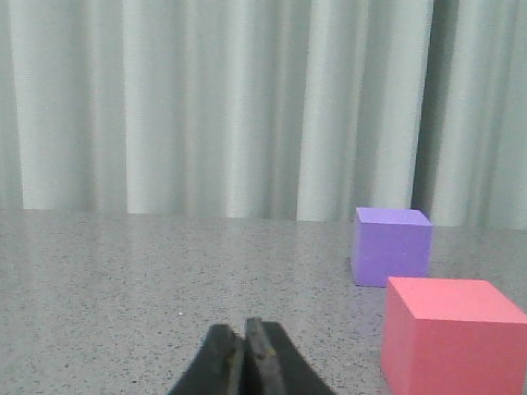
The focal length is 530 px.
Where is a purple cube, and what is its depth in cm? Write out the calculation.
Location: (392, 238)
Edge pixels: (353, 246), (431, 249)
Size in pixels = √((431 - 353)² + (249 - 246)²) = 78 px
Physical size ≈ 6.6 cm
Depth = focal length × physical size / size in pixels = 530 × 6.6 / 78 = 44.8 cm
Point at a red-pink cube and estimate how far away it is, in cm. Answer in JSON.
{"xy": [457, 337], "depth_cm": 27.5}
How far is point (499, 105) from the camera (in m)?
0.69
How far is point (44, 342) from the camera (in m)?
0.37
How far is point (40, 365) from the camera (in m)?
0.34
